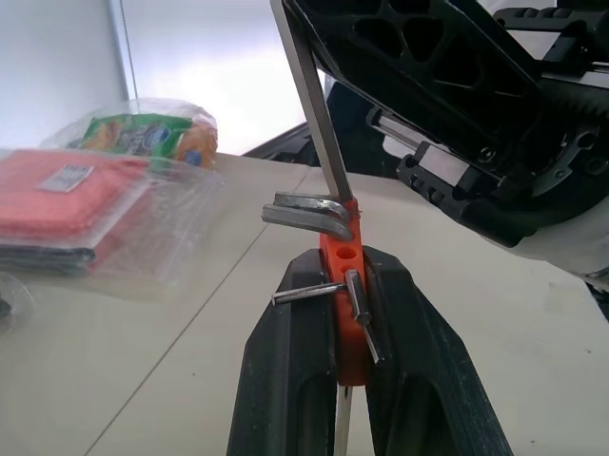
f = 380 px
Measure the straight-line distance from the surface at (x=579, y=81) to the orange hex key holder located at (x=342, y=284). Use inches. Number only.
3.2

What's the camera's distance to the surface at (x=319, y=200), in inches? Number only.
3.3

What is the true 3D distance from the surface at (x=579, y=109) to the surface at (x=319, y=200), in inches? Number only.
2.8

Find the depth of the surface at (x=579, y=109). Use inches. Number only.
3.7

Which of the surface at (x=207, y=116) and the orange hex key holder located at (x=342, y=284) is at the greater distance from the camera?
surface at (x=207, y=116)

Please tell me the depth of the surface at (x=271, y=315) as seen from the camera. Use inches. Number only.
2.7

Which is closest to the camera between the surface at (x=579, y=81) and the surface at (x=166, y=176)?
surface at (x=579, y=81)

Measure how far the surface at (x=288, y=196) and the surface at (x=271, y=315) are from each other. Use inches. Number only.
1.1

